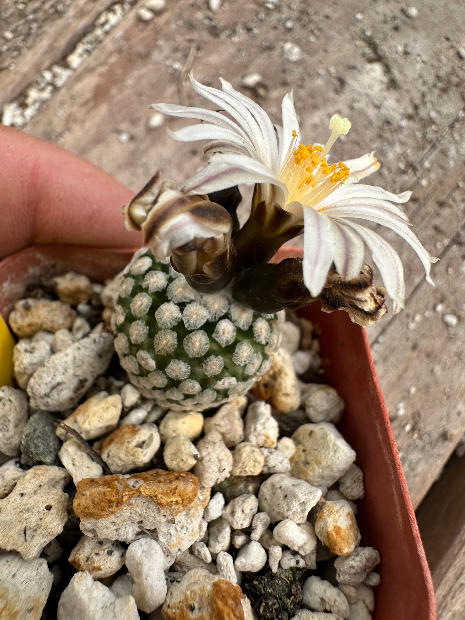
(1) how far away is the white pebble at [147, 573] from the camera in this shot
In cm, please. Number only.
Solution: 9.2
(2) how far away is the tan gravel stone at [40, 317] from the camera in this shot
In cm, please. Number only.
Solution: 11.3
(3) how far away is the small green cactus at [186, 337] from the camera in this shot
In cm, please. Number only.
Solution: 9.5
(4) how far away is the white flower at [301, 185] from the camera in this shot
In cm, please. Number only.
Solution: 9.1
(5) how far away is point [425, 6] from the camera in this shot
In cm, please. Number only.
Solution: 15.5
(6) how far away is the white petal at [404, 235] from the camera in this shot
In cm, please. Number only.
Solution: 8.7
